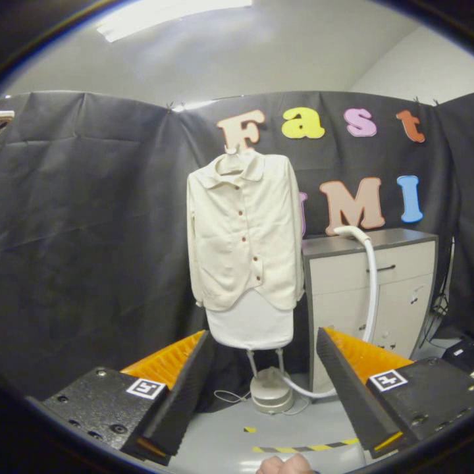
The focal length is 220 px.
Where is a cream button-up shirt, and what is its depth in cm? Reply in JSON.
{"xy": [243, 206], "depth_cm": 73.5}
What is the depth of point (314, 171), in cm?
103.6
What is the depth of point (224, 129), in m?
1.01
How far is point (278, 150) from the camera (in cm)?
102.9
